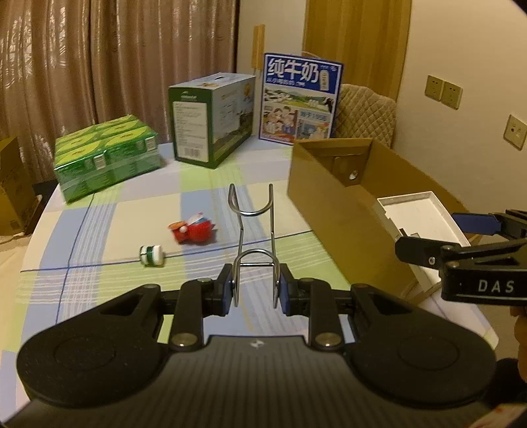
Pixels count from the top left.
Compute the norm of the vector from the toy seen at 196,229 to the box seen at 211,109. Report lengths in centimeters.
Close to 28.0 cm.
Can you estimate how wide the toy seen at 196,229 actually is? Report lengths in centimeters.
About 4.2 cm.
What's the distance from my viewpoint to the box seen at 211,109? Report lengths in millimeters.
Roughly 504 mm from the viewpoint.
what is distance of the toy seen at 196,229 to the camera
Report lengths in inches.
It's 15.0 in away.
